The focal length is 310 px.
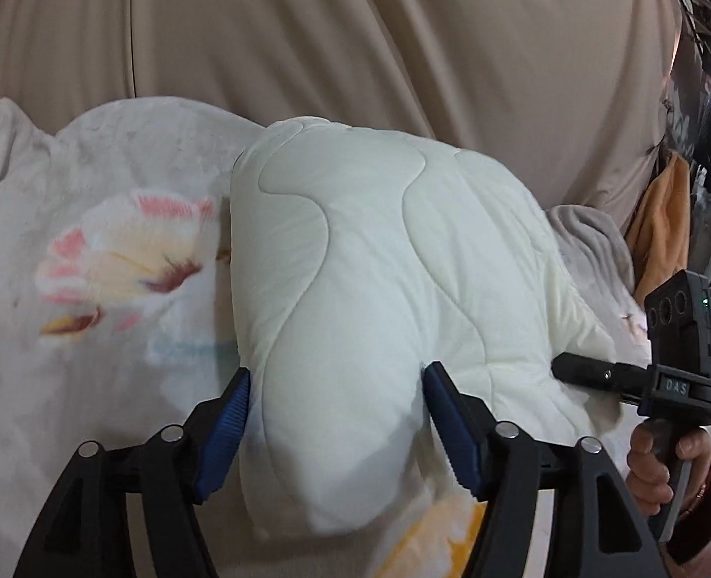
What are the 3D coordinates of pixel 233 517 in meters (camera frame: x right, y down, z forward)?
(-0.057, 0.111, 0.113)

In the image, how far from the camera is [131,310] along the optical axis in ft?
0.611

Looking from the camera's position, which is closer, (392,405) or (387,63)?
(392,405)

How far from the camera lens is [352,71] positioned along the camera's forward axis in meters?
0.389

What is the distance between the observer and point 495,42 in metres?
0.362

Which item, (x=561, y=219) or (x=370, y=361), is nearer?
(x=370, y=361)

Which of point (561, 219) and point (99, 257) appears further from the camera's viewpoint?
point (561, 219)

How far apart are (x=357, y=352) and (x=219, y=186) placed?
31.1 cm

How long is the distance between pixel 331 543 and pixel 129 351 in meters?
0.165

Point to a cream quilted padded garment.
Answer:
(368, 283)

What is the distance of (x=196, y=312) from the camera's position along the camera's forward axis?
0.210 meters

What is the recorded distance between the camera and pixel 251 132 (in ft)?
1.366

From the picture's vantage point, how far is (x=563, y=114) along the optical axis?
0.492 m

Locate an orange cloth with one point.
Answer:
(664,222)

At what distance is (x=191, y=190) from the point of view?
1.001ft

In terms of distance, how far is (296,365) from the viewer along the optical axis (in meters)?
0.106

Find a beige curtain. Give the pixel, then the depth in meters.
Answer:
[338, 33], 0.337 meters

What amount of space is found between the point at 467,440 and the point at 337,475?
0.045 m

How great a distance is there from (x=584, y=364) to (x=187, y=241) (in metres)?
0.334

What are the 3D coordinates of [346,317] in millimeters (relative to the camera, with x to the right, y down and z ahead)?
(-3, 10, 116)
